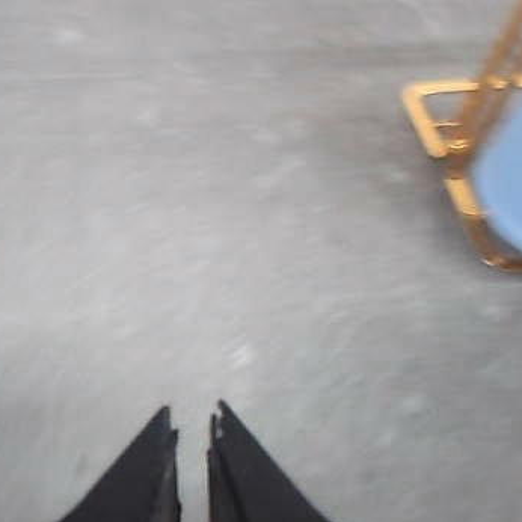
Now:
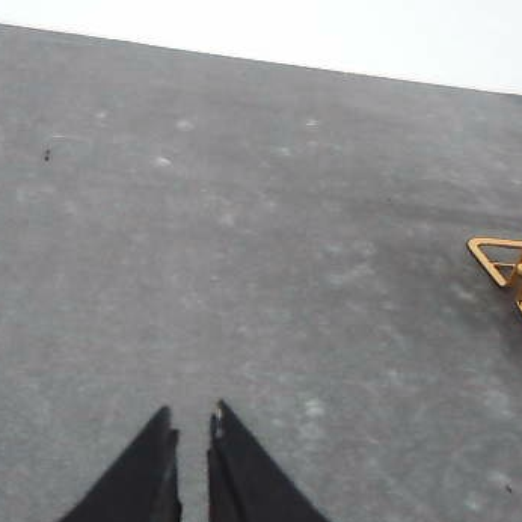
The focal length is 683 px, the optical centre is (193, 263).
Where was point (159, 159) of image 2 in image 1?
[65, 32]
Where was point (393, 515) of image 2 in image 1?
[314, 465]
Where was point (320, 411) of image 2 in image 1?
[249, 359]
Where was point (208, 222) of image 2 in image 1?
[128, 125]
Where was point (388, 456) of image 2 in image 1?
[312, 400]
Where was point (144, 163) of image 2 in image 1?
[49, 44]
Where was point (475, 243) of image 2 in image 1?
[417, 96]
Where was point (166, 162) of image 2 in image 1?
[74, 35]
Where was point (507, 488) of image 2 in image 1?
[421, 413]
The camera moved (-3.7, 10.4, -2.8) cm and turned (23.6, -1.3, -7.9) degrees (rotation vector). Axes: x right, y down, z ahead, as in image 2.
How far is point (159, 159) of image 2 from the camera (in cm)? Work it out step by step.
In image 1: (65, 32)
Lens distortion: small
Corrected for the turn = (65, 32) rotated by (-23.6, 1.3, 7.9) degrees = (100, 308)
Disparity in y = 308 - 159 = 149 px
Pixels from centre = 308 - 263 = 45 px
Depth = (focal length * move down - pixels from centre * move ahead) / disparity = (683 * 10.4 - 45 * (-2.8)) / 149 = (7103.2 - (-126)) / 149 = 7229.2 / 149 = 48.5 cm
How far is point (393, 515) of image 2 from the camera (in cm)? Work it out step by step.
In image 1: (314, 465)
Lens distortion: small
Corrected for the turn = (314, 465) rotated by (-23.6, 1.3, 7.9) degrees = (304, 861)
Disparity in y = 861 - 515 = 346 px
Pixels from centre = 861 - 263 = 598 px
Depth = (focal length * move down - pixels from centre * move ahead) / disparity = (683 * 10.4 - 598 * (-2.8)) / 346 = (7103.2 - (-1674.4)) / 346 = 8777.6 / 346 = 25.4 cm
